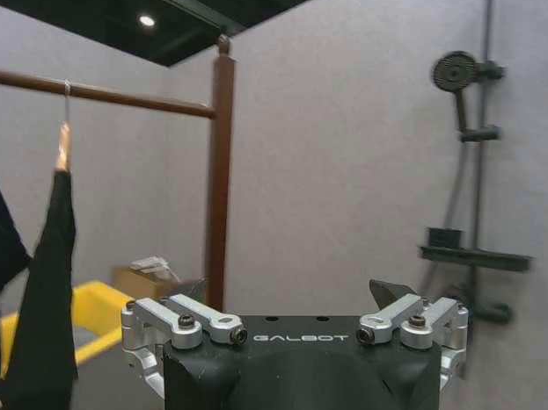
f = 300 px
Checking: how far is the point at 283,105 from my camera right now?

54 inches

Distance of the point at 479,300 relative to the point at 283,105?

41 inches

Distance of the point at 383,14 from the lens?

42 inches

In this picture, how far from the camera is the point at 333,208?

47 inches

Estimate the distance between the camera and the point at 458,169.

36 inches

From the camera, how far is the point at 479,300?

34 inches

Along the viewing direction, how far away is the point at 41,372?

13 inches

I want to know how far the point at 458,169 is from the point at 41,372.

40 inches

